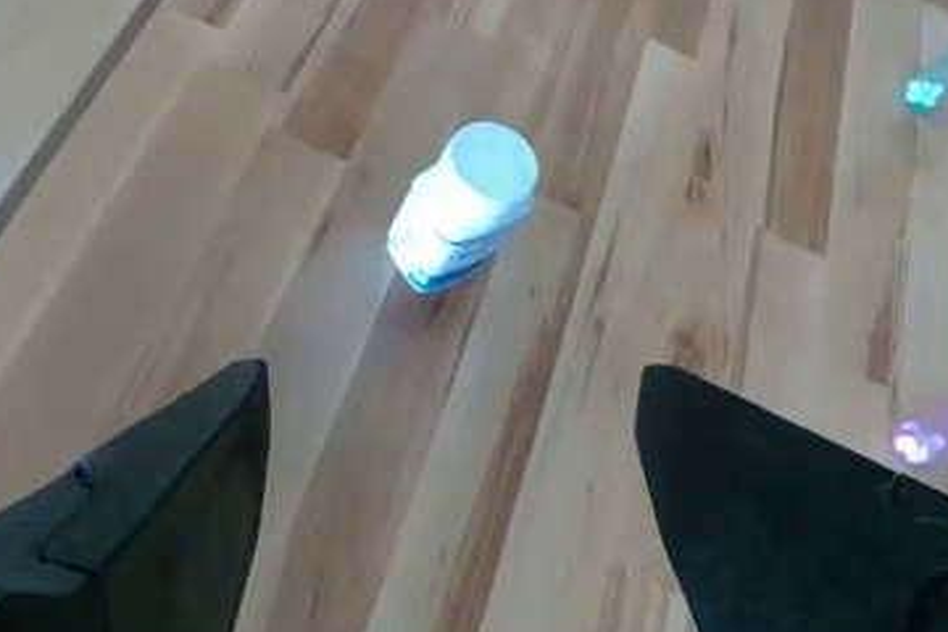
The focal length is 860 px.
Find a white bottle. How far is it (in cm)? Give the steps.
Position in the image: (467, 206)
Edges: (421, 172), (501, 241)
Apparent size = √((501 − 421)² + (241 − 172)²) = 106 px
Actual size ≈ 4.5 cm
Distance = focal length × actual size / apparent size = 860 × 4.5 / 106 = 36.5 cm
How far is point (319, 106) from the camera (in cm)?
44.1
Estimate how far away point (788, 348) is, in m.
0.443
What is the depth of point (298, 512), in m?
0.353
